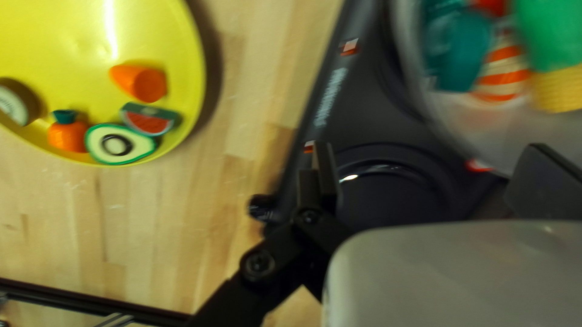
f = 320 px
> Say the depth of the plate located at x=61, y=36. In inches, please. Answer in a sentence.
The range from the camera to the plate located at x=61, y=36 is 12.1 in.
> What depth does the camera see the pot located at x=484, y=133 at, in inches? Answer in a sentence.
From the lens, the pot located at x=484, y=133 is about 8.2 in away.
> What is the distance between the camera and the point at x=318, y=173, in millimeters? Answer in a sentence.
The point at x=318, y=173 sits 123 mm from the camera.
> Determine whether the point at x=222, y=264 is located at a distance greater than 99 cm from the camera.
nope
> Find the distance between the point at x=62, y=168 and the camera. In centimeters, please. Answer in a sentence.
Along the camera's viewing axis, the point at x=62, y=168 is 39.0 cm out.
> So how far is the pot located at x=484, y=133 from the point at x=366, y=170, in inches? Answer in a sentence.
In the real scene, the pot located at x=484, y=133 and the point at x=366, y=170 are separated by 4.2 in, point to point.
